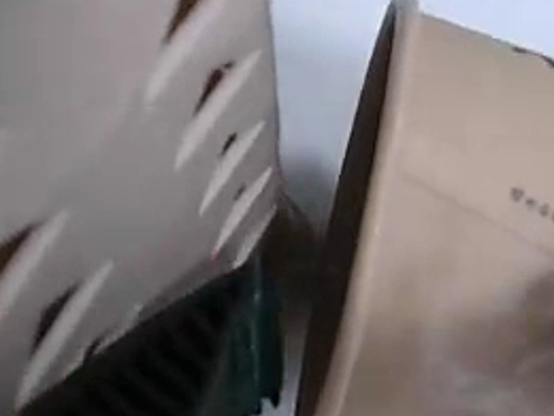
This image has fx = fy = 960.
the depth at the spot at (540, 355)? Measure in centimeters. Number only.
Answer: 12
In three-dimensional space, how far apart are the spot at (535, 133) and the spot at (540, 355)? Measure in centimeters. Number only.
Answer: 3
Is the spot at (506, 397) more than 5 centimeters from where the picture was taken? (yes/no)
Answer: Yes.
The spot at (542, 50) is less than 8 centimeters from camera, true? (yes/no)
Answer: No.
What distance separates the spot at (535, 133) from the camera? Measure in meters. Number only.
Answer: 0.12
